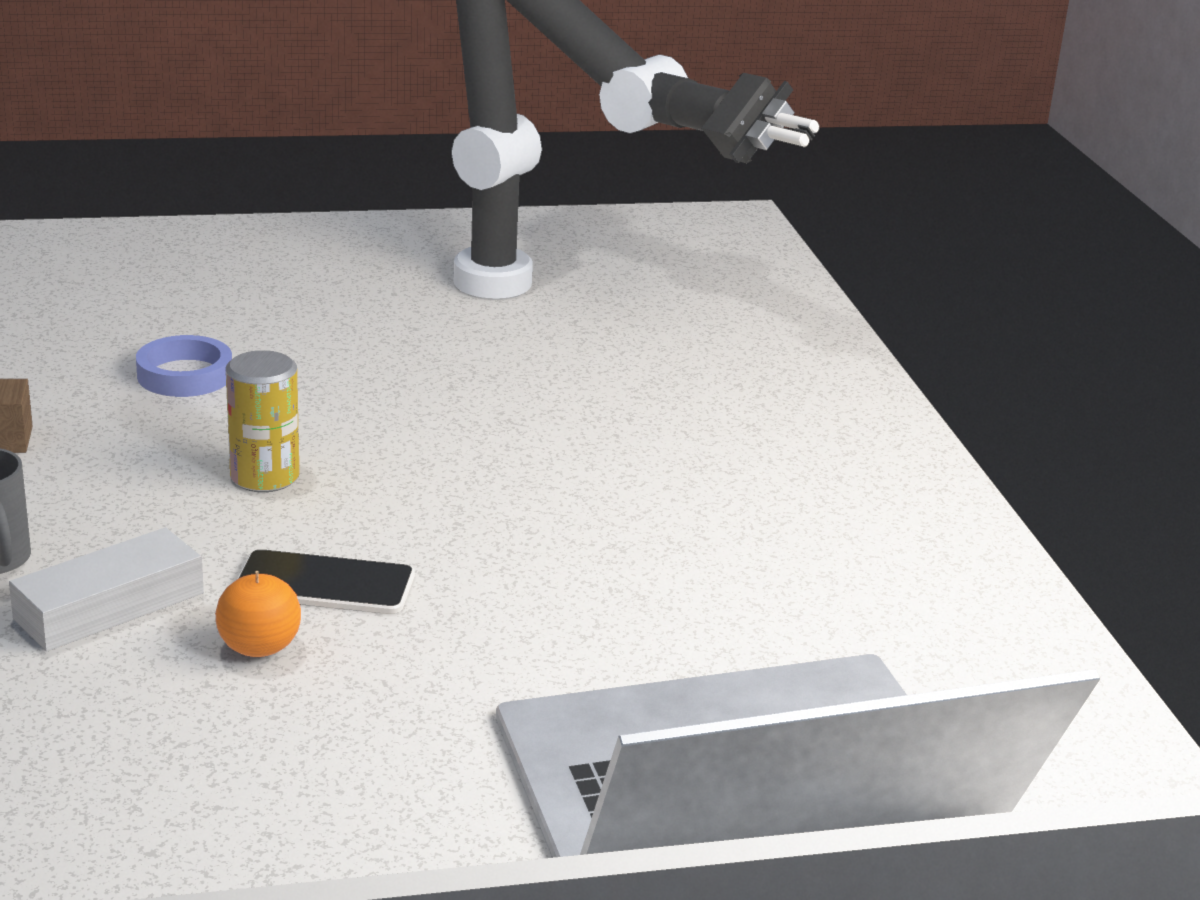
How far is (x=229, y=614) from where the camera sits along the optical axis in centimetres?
154.2

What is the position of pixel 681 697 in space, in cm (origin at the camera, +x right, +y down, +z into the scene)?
(6.6, 20.0, 153.8)

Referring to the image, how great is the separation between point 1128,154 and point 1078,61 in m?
0.415

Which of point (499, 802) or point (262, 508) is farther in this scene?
point (262, 508)

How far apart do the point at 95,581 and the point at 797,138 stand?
830 millimetres

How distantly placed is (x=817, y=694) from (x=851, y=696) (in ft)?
0.091

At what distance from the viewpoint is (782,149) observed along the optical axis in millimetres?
5426

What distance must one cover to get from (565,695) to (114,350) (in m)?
0.785

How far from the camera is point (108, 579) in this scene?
1.594 m

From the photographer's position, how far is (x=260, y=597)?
5.063 feet

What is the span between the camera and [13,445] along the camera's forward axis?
184.5 centimetres

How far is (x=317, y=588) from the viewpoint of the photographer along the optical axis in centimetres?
165.5

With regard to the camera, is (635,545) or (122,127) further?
(122,127)

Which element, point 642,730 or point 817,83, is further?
point 817,83

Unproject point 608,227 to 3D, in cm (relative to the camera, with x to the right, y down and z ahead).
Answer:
(1.1, -28.6, 244.6)

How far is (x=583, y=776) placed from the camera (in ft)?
4.725

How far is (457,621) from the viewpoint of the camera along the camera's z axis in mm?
1637
